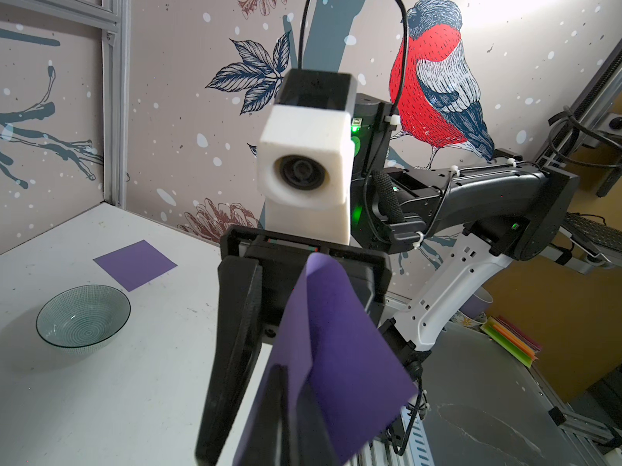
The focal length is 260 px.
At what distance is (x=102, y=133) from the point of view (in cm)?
66.9

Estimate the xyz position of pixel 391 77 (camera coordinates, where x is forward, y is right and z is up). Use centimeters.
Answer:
(59.2, 17.8, 32.5)

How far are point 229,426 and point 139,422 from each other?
36.5 cm

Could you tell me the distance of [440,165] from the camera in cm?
67.3

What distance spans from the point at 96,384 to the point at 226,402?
0.411m

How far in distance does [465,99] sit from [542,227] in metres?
0.367

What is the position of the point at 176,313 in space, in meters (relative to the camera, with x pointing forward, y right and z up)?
(0.504, -0.267, -0.149)

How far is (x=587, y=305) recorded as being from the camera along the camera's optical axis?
871mm

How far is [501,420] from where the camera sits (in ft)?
1.979

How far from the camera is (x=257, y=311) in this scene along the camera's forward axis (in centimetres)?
14.3

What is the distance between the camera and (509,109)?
2.011ft

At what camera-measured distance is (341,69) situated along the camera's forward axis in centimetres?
58.6

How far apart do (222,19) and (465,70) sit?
53.7 centimetres

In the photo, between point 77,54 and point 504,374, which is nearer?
point 77,54

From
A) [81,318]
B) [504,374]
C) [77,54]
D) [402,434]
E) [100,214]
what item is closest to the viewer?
[81,318]

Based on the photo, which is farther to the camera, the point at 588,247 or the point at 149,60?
the point at 149,60

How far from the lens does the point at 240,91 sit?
612 millimetres
